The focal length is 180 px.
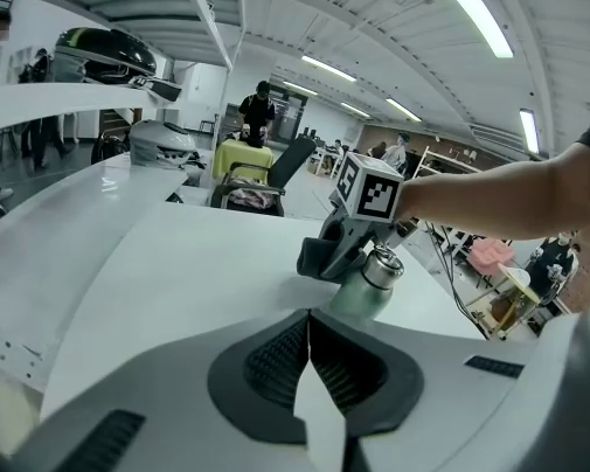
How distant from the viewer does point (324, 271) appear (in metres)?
0.28

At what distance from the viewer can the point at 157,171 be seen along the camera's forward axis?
0.83 meters

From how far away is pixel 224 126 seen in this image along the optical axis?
4.39 metres

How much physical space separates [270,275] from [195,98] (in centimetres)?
584.6

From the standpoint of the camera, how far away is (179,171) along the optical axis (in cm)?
90.0

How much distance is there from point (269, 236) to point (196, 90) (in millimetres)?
5772

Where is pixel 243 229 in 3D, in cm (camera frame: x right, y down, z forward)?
(-12.5, -1.5, 42.2)

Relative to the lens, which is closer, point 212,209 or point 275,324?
point 275,324

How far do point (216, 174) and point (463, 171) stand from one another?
505.0 centimetres

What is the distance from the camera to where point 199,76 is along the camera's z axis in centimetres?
343.3

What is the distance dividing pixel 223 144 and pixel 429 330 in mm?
2329

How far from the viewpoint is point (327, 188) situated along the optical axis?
12.946 ft

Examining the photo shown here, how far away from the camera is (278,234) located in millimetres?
449

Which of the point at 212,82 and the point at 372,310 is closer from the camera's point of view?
the point at 372,310

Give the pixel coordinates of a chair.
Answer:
(245,189)

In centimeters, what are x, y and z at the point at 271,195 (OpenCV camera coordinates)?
(-16.2, -27.6, 118.9)

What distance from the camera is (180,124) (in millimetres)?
1475

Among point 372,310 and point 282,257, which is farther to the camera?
point 282,257

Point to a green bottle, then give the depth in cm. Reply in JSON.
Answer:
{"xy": [360, 286], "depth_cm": 23.1}
